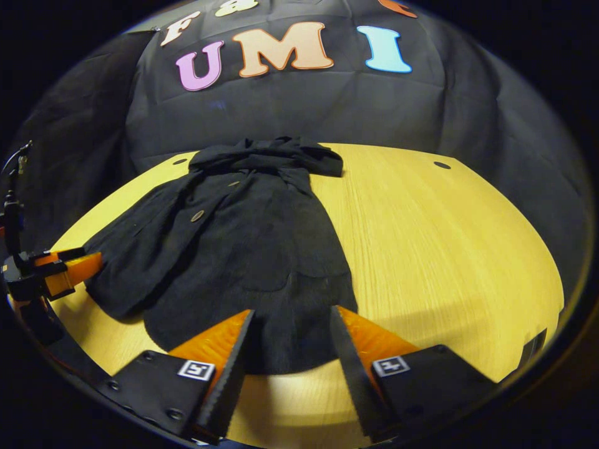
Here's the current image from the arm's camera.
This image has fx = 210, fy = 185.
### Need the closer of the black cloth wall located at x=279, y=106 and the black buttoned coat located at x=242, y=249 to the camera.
The black buttoned coat

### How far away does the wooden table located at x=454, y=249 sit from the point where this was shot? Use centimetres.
19.2 centimetres

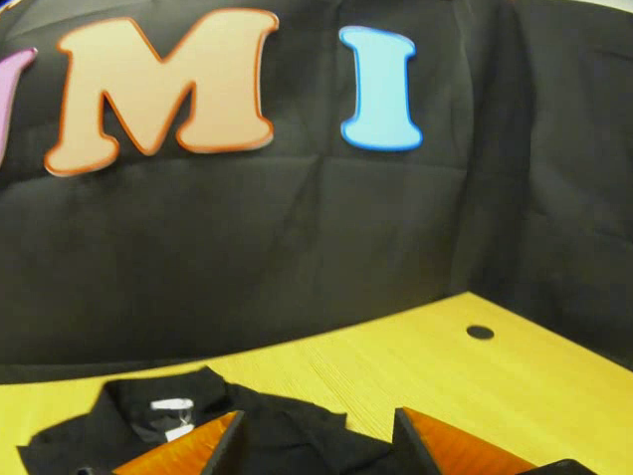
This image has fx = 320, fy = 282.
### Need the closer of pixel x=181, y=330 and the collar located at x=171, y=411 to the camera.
The collar located at x=171, y=411

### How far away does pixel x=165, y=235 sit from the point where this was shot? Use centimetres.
42.1 centimetres

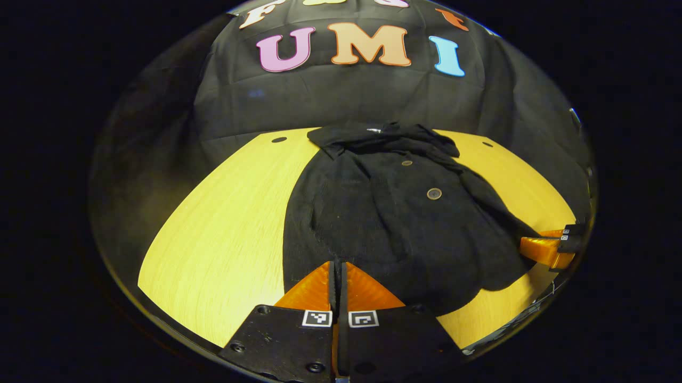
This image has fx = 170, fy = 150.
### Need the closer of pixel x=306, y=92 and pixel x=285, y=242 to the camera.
Pixel x=285, y=242

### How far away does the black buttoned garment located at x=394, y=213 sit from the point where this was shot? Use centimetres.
20.1 centimetres

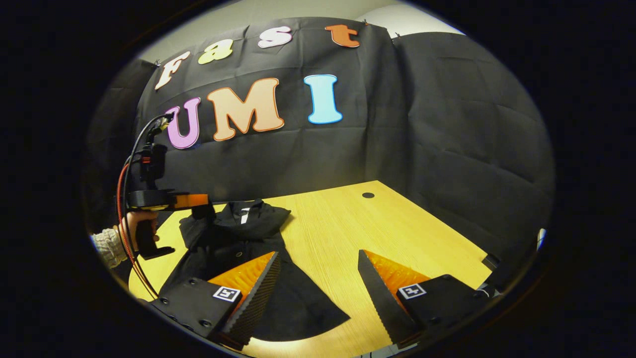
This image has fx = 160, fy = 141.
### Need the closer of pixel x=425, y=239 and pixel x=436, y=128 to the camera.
Pixel x=425, y=239

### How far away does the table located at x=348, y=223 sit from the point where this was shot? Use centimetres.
48.5 centimetres

